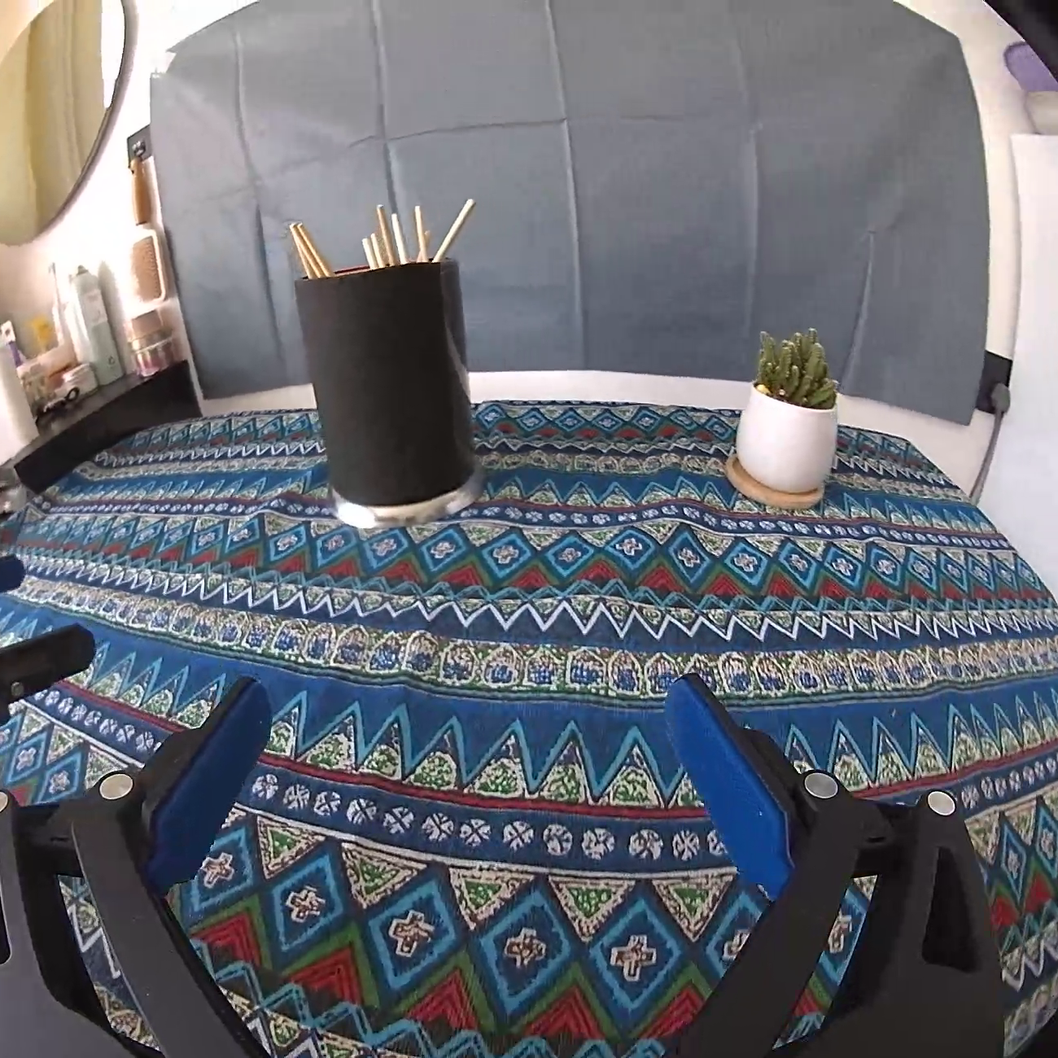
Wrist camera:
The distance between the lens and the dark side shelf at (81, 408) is 56.0 cm.
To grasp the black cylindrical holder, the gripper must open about 9.8 cm.
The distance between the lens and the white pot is 27.8 cm.
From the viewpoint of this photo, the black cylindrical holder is 28.3 cm away.
